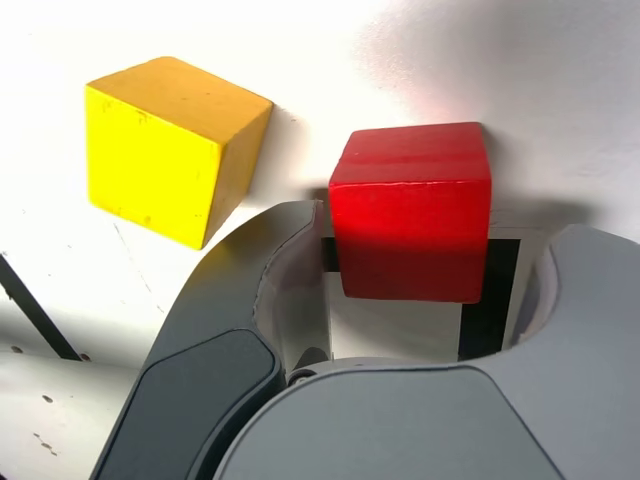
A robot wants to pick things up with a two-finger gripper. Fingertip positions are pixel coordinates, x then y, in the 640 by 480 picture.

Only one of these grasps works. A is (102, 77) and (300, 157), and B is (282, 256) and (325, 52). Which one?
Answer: A

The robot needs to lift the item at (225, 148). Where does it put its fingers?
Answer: [[90, 77], [299, 199]]

